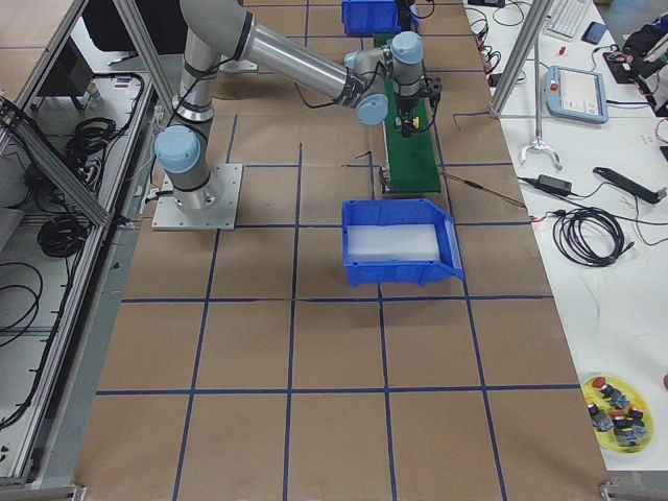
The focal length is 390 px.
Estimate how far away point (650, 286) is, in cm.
115.0
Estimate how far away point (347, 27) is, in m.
1.656
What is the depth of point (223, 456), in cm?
87.6
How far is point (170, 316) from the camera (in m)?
1.039
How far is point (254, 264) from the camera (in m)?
1.117
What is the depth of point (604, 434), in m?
0.948
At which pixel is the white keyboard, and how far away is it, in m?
(565, 21), 1.770 m
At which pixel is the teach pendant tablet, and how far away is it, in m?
(571, 93), 1.527 m
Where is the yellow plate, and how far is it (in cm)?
(619, 407), 96.7 cm
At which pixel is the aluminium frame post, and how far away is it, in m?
(535, 21), 1.098 m
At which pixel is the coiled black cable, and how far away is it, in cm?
(586, 236), 123.1 cm
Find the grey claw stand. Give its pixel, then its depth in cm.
(539, 144), 141.9 cm
